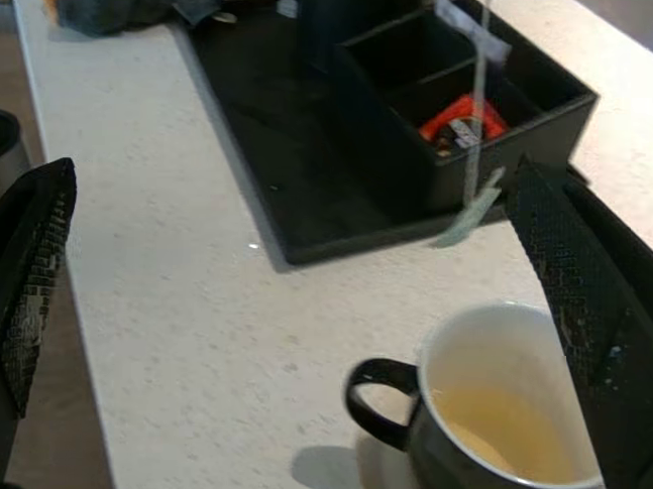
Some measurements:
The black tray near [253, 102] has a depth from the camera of 0.577 m.
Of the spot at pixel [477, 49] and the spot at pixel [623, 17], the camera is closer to the spot at pixel [477, 49].
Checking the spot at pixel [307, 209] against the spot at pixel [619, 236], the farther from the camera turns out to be the spot at pixel [307, 209].
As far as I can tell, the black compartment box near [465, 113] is 0.498 m from the camera.
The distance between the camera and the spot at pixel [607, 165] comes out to 0.550 m.
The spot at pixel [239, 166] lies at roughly 0.521 m from the camera.
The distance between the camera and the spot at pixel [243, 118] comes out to 0.559 m.
